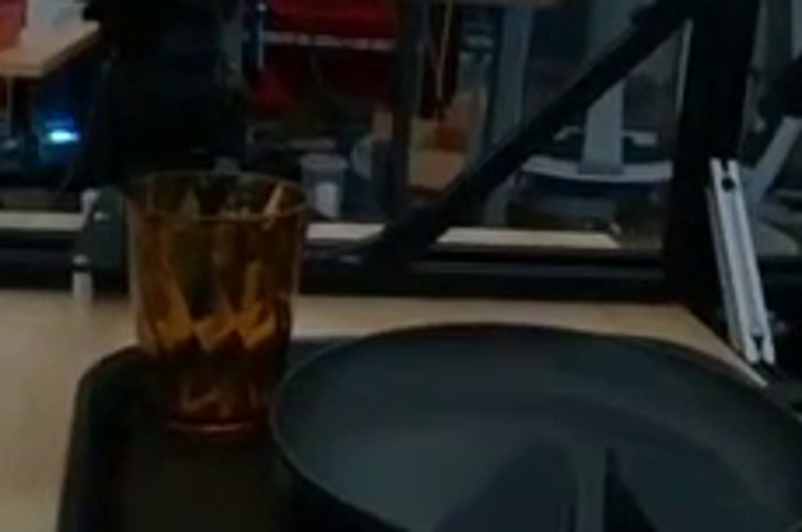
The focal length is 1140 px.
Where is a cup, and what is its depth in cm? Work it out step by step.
Pixel: (215, 295)
Edges: (134, 304), (292, 304)
Size in pixels = 292 - 134 = 158 px
True size ≈ 7.4 cm
Depth = focal length · true size / size in pixels = 1140 · 7.4 / 158 = 53.4 cm
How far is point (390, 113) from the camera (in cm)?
340.3
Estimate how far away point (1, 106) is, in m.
3.075
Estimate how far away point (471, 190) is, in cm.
77.3
